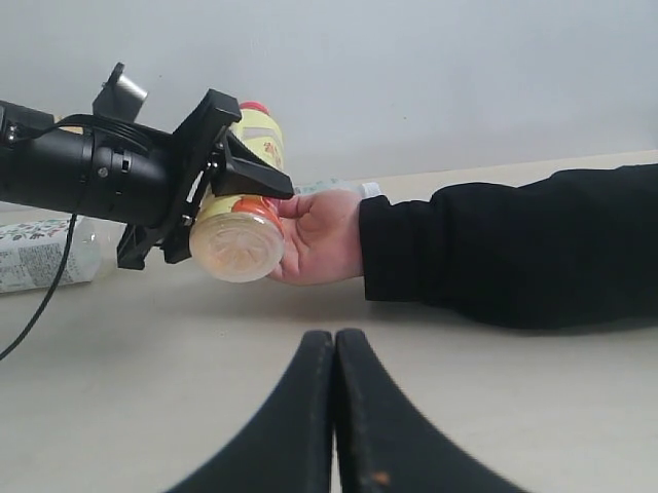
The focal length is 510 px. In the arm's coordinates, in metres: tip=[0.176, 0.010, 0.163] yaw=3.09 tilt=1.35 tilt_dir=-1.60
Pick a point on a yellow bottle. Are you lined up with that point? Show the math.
Yellow bottle: at (236, 235)
Spot straight below the gripper: below the image
Gap right in the image ~ -0.064 m
Gap up in the image ~ 0.185 m
Image right, in the arm's axes = (cos(yaw), sin(yaw)) = (cos(3.09), sin(3.09)) = (-0.999, 0.052)
Image up, in the arm's axes = (-sin(yaw), cos(yaw)) = (-0.052, -0.999)
Move = gap right * image right + gap up * image up = -0.064 * (-0.999, 0.052) + 0.185 * (-0.052, -0.999) = (0.054, -0.188) m
Target = tip + move = (0.176, 0.010) + (0.054, -0.188) = (0.230, -0.178) m
Length of the move = sqrt(0.054**2 + (-0.188)**2) = 0.196 m
Lined up (within 0.02 m)? 0.196 >= 0.02, so no
